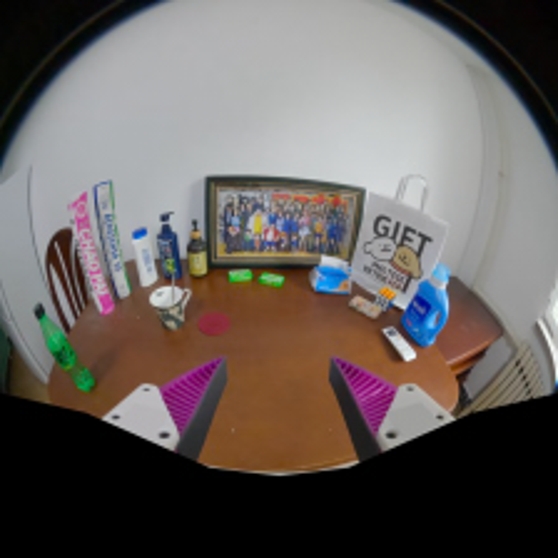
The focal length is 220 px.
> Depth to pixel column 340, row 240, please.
0.874 m
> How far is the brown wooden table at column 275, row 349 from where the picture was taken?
0.528 m
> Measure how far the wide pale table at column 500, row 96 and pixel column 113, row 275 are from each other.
Not in frame
